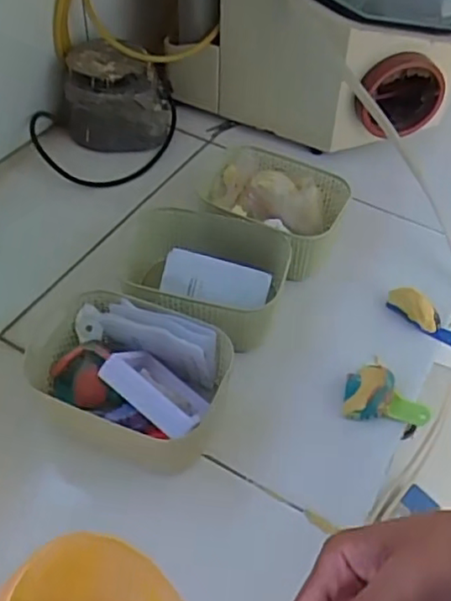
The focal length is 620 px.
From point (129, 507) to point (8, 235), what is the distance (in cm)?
37.3

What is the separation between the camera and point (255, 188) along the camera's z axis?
0.720 metres

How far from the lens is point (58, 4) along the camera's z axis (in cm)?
84.2

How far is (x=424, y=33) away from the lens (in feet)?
2.413

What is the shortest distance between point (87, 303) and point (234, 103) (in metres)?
0.384

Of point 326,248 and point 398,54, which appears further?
point 398,54

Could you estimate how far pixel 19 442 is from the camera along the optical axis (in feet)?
2.126

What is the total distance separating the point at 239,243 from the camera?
67.5 cm

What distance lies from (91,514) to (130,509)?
0.037 meters

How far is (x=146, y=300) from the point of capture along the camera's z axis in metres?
0.585

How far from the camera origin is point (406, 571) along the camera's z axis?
28.7cm

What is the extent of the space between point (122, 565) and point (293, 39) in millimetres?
604

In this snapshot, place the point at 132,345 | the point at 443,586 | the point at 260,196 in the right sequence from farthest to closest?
1. the point at 260,196
2. the point at 132,345
3. the point at 443,586

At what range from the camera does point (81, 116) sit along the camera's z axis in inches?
32.58

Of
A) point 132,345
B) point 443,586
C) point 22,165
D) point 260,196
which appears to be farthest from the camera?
point 22,165

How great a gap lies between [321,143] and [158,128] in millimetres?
241

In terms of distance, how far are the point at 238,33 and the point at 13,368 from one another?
0.451 metres

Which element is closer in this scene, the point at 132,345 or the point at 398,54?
the point at 132,345

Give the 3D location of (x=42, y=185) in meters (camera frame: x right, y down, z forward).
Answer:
(-0.234, -0.149, 0.800)

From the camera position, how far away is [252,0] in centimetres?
69.5

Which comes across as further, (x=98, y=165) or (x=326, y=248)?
(x=98, y=165)

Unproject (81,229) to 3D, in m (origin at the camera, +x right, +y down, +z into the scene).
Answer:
(-0.186, -0.094, 0.816)

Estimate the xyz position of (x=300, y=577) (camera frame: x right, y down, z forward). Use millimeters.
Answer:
(75, 269, 642)
